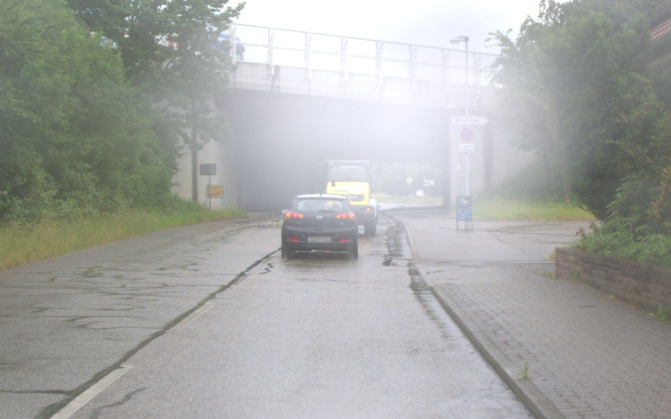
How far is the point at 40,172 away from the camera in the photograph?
33.4m

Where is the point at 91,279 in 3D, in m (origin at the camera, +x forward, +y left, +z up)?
(19.76, 3.93, -1.11)

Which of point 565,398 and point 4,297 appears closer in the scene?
point 565,398

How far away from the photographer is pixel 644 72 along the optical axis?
19.4 metres

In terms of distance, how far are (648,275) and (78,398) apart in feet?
25.5

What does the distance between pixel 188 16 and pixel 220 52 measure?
4027mm

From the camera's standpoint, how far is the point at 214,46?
58533 millimetres

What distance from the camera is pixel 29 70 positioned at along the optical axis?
1239 inches

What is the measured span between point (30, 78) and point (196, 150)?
26367mm

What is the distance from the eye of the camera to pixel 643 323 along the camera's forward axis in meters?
12.6

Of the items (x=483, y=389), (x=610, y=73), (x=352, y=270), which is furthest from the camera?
(x=352, y=270)

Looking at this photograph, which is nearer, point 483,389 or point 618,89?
point 483,389

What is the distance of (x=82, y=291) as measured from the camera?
17.5m

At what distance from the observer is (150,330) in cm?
1280

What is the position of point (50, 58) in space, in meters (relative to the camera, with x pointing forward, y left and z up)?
(30.06, 6.98, 3.67)

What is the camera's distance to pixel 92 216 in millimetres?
31724

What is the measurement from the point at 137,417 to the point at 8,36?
892 inches

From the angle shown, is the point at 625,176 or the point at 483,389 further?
the point at 625,176

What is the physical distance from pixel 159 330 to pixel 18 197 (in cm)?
2184

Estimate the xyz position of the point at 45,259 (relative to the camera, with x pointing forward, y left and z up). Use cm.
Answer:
(2516, 595, -103)

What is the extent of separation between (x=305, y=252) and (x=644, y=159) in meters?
9.63

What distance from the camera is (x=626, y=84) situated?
18968mm

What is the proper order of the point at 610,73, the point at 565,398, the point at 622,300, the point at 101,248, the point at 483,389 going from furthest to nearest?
the point at 101,248, the point at 610,73, the point at 622,300, the point at 483,389, the point at 565,398
